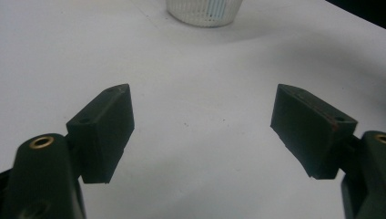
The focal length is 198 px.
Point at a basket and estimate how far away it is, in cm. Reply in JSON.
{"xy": [203, 10], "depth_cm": 29.2}
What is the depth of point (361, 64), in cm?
34.2
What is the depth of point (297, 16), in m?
0.436
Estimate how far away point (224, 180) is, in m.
0.158
